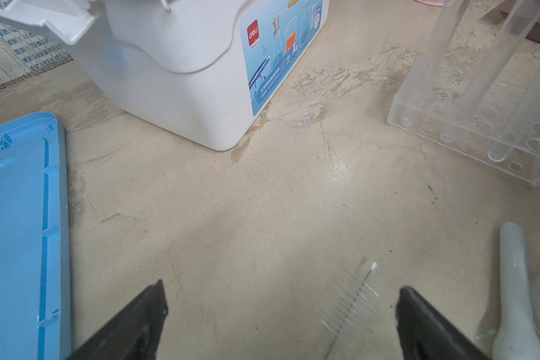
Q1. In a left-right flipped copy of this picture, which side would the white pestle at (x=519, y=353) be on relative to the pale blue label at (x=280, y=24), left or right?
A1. left

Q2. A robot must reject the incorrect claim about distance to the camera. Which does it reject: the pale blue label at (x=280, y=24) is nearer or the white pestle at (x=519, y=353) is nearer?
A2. the pale blue label is nearer

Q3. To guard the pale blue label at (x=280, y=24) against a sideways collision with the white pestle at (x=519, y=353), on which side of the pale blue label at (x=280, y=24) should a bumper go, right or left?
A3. right

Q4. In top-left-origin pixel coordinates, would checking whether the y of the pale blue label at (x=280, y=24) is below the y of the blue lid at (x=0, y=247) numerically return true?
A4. yes

